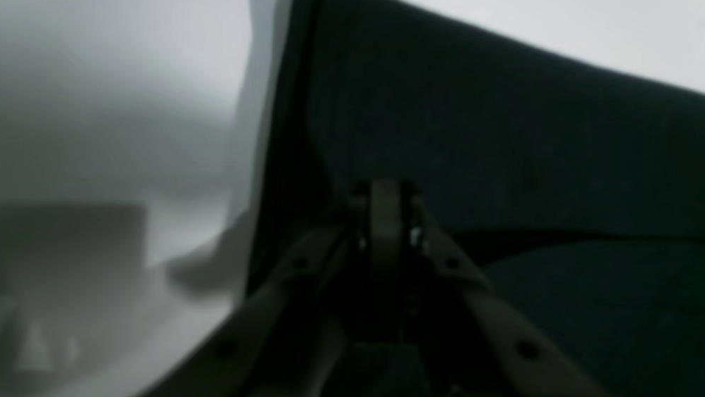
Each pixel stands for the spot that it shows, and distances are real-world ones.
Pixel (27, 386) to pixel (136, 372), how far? 1.5in.
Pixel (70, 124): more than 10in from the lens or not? No.
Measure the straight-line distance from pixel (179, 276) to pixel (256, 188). 1.7in.
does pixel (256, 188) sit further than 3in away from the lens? Yes.
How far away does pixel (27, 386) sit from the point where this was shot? 5.8in.
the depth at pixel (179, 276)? 5.8in.
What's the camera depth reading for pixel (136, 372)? 5.9in.
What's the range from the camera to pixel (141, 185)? 5.6in.
